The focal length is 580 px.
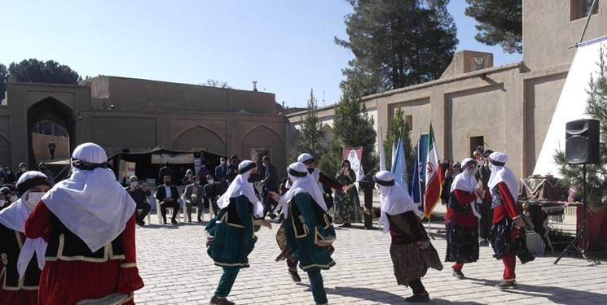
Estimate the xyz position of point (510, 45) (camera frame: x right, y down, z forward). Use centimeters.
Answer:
(1038, -540, 2889)

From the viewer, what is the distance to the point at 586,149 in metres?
8.55

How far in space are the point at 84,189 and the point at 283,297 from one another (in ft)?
11.5

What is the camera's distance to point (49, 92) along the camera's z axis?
28031mm

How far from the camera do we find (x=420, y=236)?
245 inches

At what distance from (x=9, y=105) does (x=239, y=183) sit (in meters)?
24.6

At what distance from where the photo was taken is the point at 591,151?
28.0 ft

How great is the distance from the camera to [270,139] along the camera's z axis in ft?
107

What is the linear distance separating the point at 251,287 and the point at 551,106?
13281mm

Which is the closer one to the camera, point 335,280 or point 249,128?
point 335,280

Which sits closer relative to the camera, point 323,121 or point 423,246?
point 423,246

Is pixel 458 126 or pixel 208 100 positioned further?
pixel 208 100

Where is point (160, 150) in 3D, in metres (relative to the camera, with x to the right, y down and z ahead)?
(-5.76, -0.07, 23.25)

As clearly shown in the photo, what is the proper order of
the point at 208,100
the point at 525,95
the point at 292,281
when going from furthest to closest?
the point at 208,100 > the point at 525,95 > the point at 292,281

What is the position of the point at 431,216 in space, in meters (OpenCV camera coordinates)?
(3.49, 1.76, 15.71)

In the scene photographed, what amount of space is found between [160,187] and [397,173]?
21.9 feet

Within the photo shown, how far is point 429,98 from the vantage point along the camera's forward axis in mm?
22141

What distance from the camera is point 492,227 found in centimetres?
733

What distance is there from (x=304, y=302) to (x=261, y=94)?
30.4 m

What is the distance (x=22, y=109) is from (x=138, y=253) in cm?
2022

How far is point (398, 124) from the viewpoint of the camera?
17.3m

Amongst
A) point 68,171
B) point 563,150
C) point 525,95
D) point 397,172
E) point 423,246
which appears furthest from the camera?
point 68,171

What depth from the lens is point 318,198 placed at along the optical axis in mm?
6227
